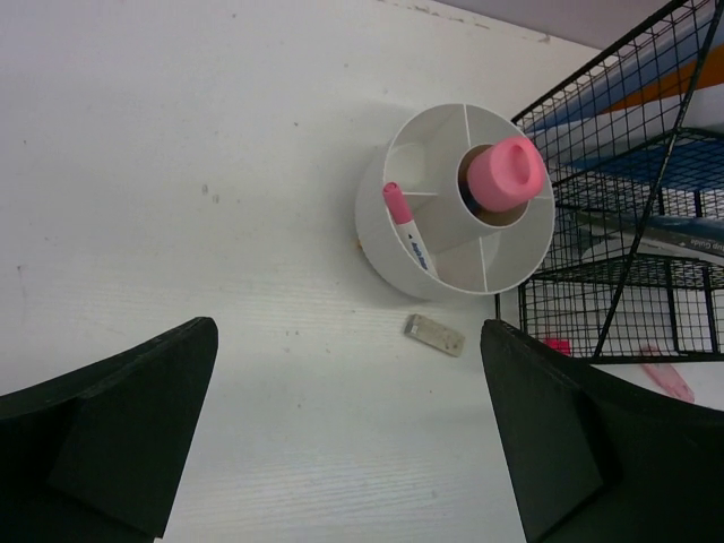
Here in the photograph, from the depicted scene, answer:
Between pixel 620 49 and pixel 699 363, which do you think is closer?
pixel 620 49

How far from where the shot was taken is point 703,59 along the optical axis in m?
0.251

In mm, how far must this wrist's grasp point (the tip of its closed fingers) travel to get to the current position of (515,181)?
171

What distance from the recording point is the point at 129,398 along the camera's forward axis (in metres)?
0.096

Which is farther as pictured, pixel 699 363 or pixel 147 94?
pixel 699 363

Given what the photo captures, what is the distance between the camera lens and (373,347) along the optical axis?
38.4cm

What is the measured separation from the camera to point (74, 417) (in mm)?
78

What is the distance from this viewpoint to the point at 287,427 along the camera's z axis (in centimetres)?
35.2

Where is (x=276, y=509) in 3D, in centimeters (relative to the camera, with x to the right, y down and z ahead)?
(-6.9, 18.0, 34.0)

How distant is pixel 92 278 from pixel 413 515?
31.9 centimetres

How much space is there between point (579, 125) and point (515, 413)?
299 millimetres

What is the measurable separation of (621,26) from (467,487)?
522 mm

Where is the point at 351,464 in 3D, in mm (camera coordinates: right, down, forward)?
(-12, 155, 364)

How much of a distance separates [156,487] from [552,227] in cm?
32.6

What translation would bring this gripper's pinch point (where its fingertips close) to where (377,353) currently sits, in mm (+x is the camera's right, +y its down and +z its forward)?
(16, 50, 235)

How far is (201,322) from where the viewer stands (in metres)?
0.140

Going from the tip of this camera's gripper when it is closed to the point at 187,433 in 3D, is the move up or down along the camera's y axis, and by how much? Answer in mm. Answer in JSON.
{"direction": "down", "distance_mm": 29}

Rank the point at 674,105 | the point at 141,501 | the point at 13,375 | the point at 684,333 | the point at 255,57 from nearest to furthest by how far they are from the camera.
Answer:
the point at 141,501, the point at 674,105, the point at 13,375, the point at 255,57, the point at 684,333

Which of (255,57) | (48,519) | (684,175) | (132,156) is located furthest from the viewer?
(684,175)

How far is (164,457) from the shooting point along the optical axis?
0.113 meters

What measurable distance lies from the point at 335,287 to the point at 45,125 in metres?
0.251

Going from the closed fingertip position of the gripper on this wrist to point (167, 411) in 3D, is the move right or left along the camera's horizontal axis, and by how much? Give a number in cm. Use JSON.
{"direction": "left", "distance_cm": 4.6}

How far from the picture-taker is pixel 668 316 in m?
0.506

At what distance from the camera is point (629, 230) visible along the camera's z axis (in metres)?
0.368

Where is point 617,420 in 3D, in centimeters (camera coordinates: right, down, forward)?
(4.0, 2.3, 7.0)

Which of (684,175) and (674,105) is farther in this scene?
(684,175)

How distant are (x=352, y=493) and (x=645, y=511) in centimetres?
33.1
